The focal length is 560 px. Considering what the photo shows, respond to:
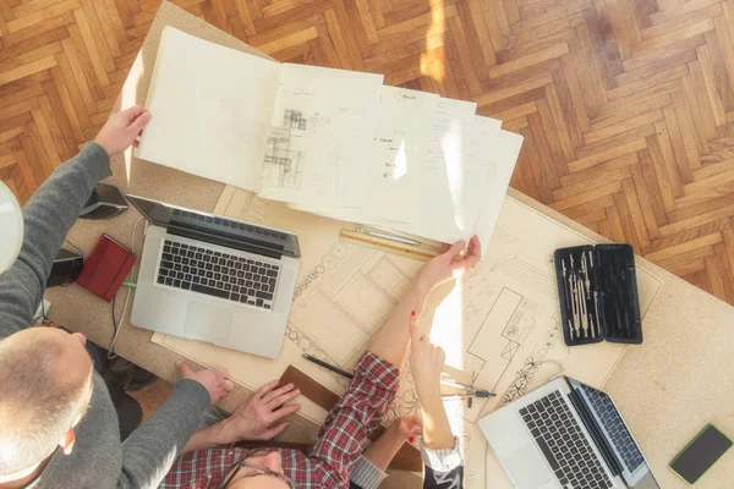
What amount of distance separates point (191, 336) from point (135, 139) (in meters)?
0.45

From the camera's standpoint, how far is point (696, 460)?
47.6 inches

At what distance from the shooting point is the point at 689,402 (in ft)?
4.01

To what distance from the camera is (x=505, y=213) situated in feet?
4.15

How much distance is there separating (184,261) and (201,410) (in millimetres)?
320

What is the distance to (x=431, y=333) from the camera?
1260 mm

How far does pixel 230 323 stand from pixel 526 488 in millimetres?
734

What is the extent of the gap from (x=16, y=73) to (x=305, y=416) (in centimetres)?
118

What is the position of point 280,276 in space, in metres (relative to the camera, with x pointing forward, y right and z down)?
(1.24, -0.19, 0.07)

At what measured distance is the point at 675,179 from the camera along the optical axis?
135 centimetres

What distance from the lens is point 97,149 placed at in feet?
3.74

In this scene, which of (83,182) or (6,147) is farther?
(6,147)

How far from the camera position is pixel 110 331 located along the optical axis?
4.16ft

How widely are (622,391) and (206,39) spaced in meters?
1.22

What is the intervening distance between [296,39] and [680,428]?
1264 mm

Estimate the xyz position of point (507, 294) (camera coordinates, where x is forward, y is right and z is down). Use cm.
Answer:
(125, 31, 11)

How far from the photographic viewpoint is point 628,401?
1.23 metres

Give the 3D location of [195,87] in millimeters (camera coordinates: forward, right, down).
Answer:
(1251, -381, -349)

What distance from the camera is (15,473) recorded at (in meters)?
0.77

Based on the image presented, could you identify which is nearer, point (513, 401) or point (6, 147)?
point (513, 401)

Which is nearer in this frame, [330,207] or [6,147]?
[330,207]
